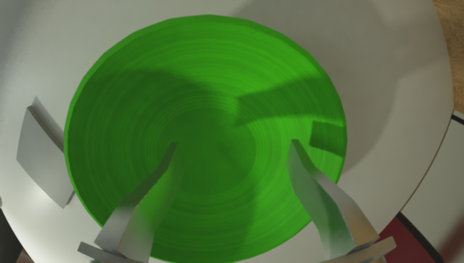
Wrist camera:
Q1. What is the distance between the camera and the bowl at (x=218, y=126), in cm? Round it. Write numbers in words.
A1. Thirteen centimetres.

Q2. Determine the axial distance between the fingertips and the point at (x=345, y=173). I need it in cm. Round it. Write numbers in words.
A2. Four centimetres.

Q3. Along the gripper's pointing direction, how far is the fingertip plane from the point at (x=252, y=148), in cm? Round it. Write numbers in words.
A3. Three centimetres.

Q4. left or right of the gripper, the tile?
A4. Left.

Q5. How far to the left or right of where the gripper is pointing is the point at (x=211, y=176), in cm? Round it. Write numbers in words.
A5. Left two centimetres.

